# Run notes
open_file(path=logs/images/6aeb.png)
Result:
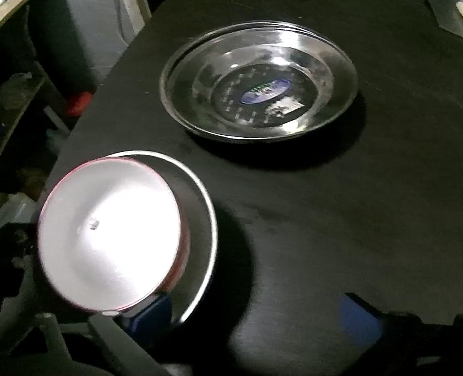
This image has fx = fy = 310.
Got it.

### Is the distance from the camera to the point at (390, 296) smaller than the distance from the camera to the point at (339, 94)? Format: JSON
{"result": true}

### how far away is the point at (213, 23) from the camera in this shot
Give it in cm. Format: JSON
{"result_cm": 36}

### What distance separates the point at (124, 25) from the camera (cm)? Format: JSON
{"result_cm": 94}

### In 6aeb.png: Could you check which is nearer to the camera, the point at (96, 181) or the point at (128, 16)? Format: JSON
{"result": "point at (96, 181)"}

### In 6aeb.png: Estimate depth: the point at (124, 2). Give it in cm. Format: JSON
{"result_cm": 86}

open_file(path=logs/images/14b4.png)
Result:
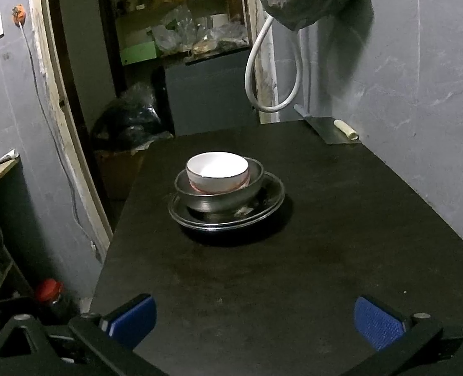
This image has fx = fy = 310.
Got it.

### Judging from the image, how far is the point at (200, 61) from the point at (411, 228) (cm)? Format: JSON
{"result_cm": 118}

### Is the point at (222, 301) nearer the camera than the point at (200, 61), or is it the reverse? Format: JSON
{"result": "point at (222, 301)"}

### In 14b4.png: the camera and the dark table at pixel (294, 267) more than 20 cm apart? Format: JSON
{"result": true}

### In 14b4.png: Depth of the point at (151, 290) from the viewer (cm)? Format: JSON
{"result_cm": 34}

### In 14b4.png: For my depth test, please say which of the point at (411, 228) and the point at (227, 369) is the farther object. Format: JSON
{"result": "point at (411, 228)"}

